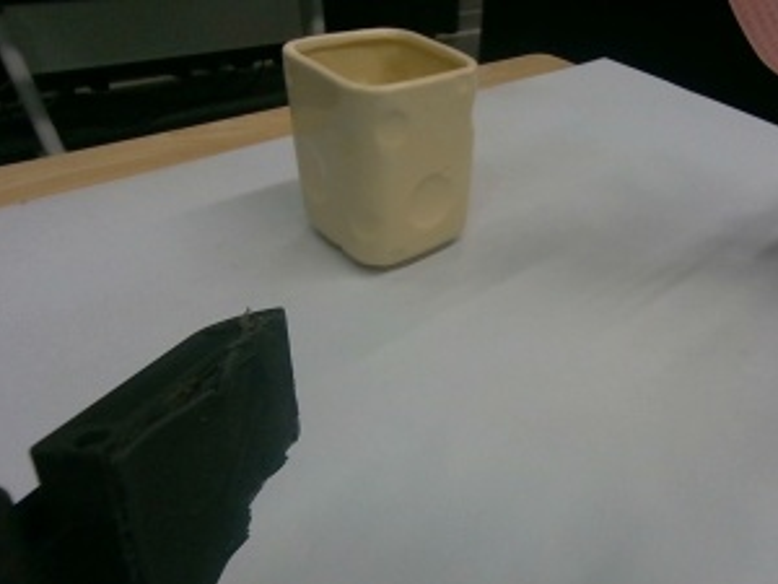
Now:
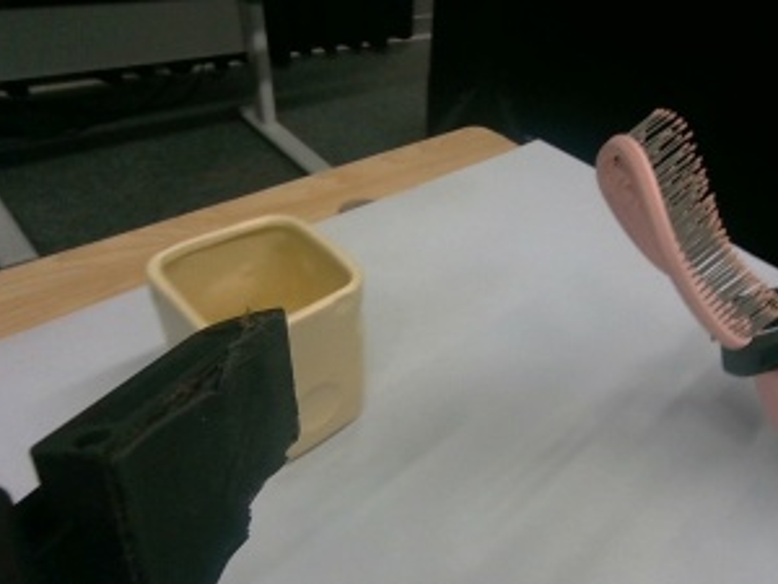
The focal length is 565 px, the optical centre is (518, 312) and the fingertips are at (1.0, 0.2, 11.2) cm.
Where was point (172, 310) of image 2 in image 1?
[314, 73]
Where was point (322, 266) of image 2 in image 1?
[436, 61]
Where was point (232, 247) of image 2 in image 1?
[356, 52]
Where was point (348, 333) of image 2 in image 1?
[461, 121]
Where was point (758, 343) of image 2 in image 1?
out of view
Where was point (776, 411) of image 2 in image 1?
out of view
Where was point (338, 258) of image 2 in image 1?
[452, 52]
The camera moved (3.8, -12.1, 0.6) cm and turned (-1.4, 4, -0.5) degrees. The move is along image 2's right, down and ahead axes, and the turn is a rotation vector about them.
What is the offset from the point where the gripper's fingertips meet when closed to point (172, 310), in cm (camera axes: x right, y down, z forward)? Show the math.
In image 1: (314, 73)
Lens distortion: small
Without the rotation = (314, 73) rotated by (1.4, -4, 0.5) degrees = (268, 47)
Disparity in y = 47 − 310 = -263 px
Pixels from centre = 47 − 312 = -265 px
Depth = (focal length × move down − pixels from centre × move ahead) / disparity = (565 × (-12.1) − (-265) × 0.6) / (-263) = (-6836.5 − (-159)) / (-263) = -6677.5 / (-263) = 25.4 cm
Right of the camera = (x − centre x) × depth / focal length = (172 − 518) × 25.4 / 565 = -15.6 cm
Down from the camera = (y − centre y) × depth / focal length = (310 − 312) × 25.4 / 565 = -0.1 cm
From the fingertips = (right, down, depth) − fingertips = (-15.6, -0.1, 25.4) − (1.0, 0.2, 11.2) = (-16.6, -0.3, 14.2) cm
Between the fingers? no
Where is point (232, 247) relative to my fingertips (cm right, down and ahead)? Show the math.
In image 1: (356, 52)
Lens distortion: small
Without the rotation = (356, 52) rotated by (1.4, -4, 0.5) degrees = (313, 27)
Disparity in y = 27 − 247 = -220 px
Pixels from centre = 27 − 312 = -285 px
Depth = (focal length × move down − pixels from centre × move ahead) / disparity = (565 × (-12.1) − (-285) × 0.6) / (-220) = (-6836.5 − (-171)) / (-220) = -6665.5 / (-220) = 30.3 cm
Right of the camera ≈ -15.5 cm
Down from the camera ≈ -3.5 cm
From the fingertips = (right, down, depth) − fingertips = (-15.5, -3.5, 30.3) − (1.0, 0.2, 11.2) = (-16.5, -3.7, 19.1) cm
Between the fingers? no
